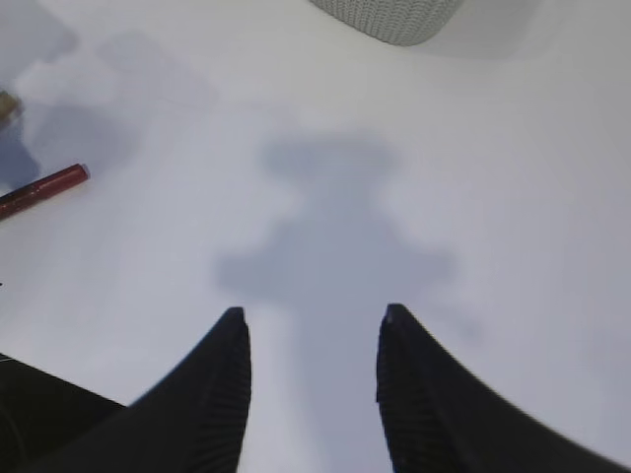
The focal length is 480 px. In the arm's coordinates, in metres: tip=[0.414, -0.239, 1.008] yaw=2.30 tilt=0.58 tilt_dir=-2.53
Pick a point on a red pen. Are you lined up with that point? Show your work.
Red pen: at (46, 187)
Where the gripper would land: (282, 301)
Offset right in the picture ≈ -0.162 m
Offset up in the picture ≈ 0.081 m
Picture right, in the arm's axes = (cos(yaw), sin(yaw)) = (cos(2.30), sin(2.30)) = (-0.666, 0.746)
Picture up, in the arm's axes = (-sin(yaw), cos(yaw)) = (-0.746, -0.666)
Move = offset right · picture right + offset up · picture up = -0.162 · (-0.666, 0.746) + 0.081 · (-0.746, -0.666) = (0.047, -0.175) m
New position = tip + move = (0.414, -0.239) + (0.047, -0.175) = (0.461, -0.414) m
Length of the move = √(0.047² + (-0.175)²) = 0.181 m
Lined up (within 0.02 m)? 0.181 ≥ 0.02, so no
